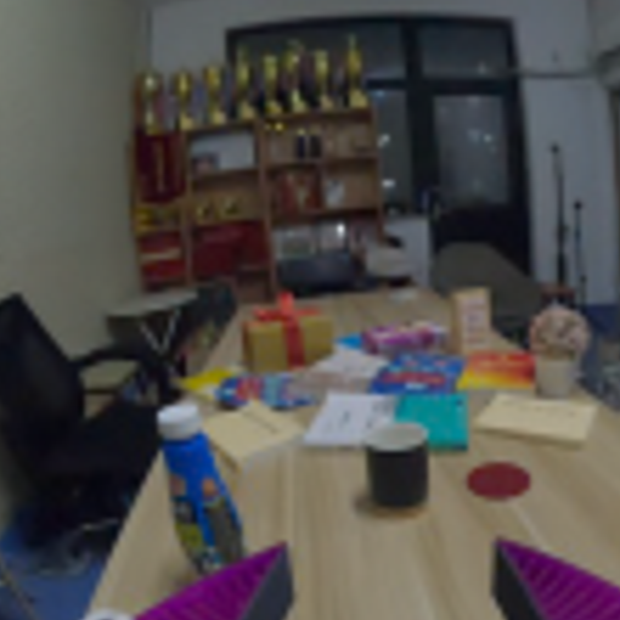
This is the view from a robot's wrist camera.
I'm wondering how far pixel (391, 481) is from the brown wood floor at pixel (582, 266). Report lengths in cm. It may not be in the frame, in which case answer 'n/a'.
n/a

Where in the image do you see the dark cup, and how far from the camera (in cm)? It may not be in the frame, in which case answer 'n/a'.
(397, 470), 56 cm

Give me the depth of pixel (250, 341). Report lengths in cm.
115

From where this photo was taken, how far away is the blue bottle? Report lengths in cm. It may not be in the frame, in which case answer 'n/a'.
44

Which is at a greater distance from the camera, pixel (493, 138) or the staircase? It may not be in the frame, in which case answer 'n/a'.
n/a

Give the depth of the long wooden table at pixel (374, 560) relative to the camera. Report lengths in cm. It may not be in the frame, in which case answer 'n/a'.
50

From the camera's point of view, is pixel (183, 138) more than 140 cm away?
Yes.

